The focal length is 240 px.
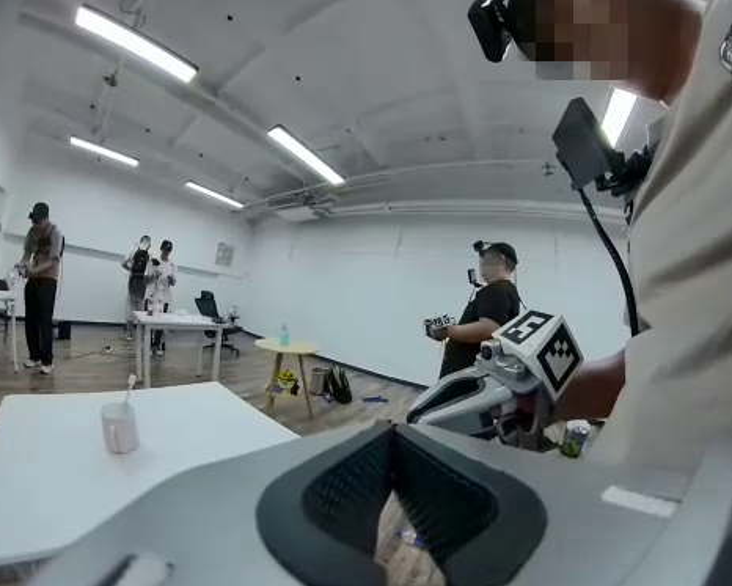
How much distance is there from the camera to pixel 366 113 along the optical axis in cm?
288.1

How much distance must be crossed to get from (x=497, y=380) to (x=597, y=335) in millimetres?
3749

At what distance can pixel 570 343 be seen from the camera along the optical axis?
0.191 meters

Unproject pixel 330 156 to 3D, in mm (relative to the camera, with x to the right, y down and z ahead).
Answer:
(-647, -2393, 3874)

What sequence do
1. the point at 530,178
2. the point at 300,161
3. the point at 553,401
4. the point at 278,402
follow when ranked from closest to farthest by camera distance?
the point at 553,401
the point at 278,402
the point at 530,178
the point at 300,161

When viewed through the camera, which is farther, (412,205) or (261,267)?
(261,267)

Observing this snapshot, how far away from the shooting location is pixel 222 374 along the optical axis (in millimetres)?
2878

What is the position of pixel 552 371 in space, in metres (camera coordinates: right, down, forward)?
(0.179, 0.075, 0.181)

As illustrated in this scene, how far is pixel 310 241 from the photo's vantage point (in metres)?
5.146

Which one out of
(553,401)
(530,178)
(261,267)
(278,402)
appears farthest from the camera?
(261,267)

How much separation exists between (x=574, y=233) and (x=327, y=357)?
4712mm

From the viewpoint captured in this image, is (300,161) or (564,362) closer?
(564,362)

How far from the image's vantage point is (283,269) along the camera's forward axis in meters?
5.442

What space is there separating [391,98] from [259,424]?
11.583ft

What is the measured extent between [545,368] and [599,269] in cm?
388.1

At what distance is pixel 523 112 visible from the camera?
2.222 metres

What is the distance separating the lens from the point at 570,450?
155.5cm

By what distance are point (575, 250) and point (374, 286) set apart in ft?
10.769

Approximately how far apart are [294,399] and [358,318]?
199.0 centimetres

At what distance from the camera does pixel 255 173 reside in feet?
14.530

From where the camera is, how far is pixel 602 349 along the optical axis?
2.285 metres

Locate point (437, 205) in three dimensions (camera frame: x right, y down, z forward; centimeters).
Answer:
(100.1, -127.4, 319.5)

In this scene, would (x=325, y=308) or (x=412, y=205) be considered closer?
(x=412, y=205)
